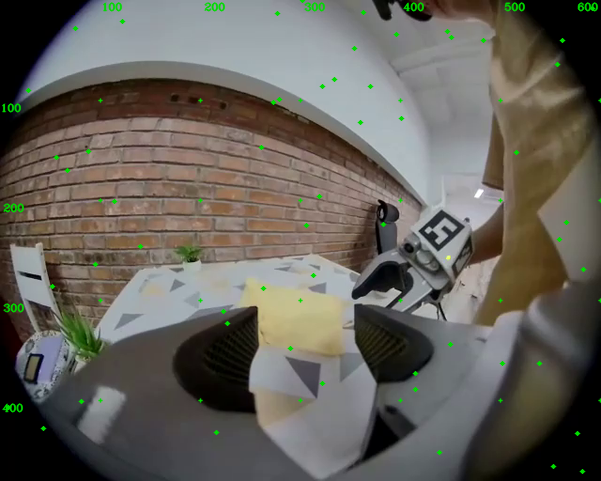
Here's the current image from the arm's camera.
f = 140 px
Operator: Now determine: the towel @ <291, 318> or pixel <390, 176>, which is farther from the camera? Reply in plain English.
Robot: Pixel <390, 176> sits farther back.
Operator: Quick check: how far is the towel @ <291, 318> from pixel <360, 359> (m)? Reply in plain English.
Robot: ~0.158 metres
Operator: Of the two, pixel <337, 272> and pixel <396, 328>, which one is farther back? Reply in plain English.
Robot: That would be pixel <337, 272>.
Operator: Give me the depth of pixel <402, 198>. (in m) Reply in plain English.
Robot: About 1.422 metres.
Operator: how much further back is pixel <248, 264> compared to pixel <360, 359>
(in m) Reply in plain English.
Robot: Roughly 0.355 metres.
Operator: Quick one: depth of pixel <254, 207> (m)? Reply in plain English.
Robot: Pixel <254, 207> sits about 0.547 metres away.
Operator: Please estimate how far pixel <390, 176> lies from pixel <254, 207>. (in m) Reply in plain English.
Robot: My estimate is 1.285 metres.
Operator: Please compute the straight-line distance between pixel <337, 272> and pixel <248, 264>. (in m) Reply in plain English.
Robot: It's about 0.362 metres.
